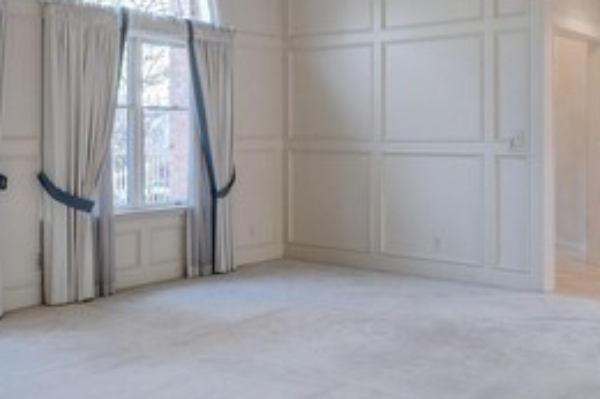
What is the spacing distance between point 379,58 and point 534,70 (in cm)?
156

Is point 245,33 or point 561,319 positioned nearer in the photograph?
point 561,319

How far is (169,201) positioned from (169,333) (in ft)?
6.74

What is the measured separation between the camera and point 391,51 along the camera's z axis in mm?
7014

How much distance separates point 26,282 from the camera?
585cm

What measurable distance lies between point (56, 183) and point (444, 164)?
3.27 meters

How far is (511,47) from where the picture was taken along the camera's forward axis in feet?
20.5

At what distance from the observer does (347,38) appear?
7.30 metres

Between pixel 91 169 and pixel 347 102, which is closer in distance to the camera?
pixel 91 169

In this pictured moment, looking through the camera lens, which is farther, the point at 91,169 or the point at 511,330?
the point at 91,169

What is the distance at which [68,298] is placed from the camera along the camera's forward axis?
596 centimetres

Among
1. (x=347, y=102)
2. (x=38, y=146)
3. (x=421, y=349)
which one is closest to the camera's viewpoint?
(x=421, y=349)

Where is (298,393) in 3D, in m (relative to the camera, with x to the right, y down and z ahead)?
(0.00, 0.97, 3.92)

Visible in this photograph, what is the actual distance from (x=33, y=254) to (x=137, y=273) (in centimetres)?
101

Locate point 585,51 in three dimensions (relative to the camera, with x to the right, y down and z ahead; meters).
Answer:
(2.96, -1.54, 7.65)

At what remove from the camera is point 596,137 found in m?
7.32

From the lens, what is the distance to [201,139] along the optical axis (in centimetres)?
691

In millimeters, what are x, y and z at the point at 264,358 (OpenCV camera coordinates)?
(-200, 915, 4510)

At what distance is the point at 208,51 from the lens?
6.91 meters

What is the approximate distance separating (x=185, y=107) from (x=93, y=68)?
3.71 feet

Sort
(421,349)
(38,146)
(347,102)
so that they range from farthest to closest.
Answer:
(347,102)
(38,146)
(421,349)

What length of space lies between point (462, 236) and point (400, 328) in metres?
1.81

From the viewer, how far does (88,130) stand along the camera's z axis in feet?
19.6
